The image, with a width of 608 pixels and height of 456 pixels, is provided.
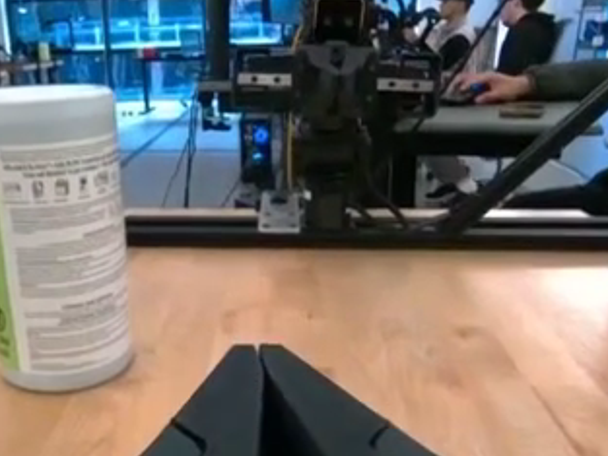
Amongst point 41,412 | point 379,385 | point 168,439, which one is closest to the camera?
point 168,439

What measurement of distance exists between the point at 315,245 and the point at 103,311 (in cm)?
36.3

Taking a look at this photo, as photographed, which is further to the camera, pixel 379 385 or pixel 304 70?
pixel 304 70

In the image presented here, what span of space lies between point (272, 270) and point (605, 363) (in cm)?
31.5

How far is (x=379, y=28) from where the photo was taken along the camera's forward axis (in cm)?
60.7

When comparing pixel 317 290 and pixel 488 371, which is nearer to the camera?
pixel 488 371

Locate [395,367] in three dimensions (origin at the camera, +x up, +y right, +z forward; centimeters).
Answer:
(-10.7, 6.8, 49.4)

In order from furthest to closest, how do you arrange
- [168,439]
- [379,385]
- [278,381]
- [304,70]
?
[304,70]
[379,385]
[278,381]
[168,439]

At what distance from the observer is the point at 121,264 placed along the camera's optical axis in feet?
1.484

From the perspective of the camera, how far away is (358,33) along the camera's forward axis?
0.595 m

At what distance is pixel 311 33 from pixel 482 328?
0.305 meters

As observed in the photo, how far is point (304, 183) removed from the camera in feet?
2.549

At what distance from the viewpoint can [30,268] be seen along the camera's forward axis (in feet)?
1.323

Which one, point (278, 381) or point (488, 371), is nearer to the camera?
point (278, 381)

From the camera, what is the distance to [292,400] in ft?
0.274

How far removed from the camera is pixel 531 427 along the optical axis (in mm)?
426

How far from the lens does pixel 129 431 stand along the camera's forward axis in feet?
1.299

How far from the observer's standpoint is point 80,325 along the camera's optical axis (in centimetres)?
42.7

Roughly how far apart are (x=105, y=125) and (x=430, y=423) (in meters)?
0.294

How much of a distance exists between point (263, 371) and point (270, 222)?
698 mm

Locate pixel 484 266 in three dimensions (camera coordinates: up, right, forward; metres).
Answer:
(-0.043, 0.189, 0.713)

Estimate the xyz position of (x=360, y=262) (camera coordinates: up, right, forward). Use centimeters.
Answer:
(-3.9, 5.9, 71.8)

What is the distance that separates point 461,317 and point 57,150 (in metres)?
0.380
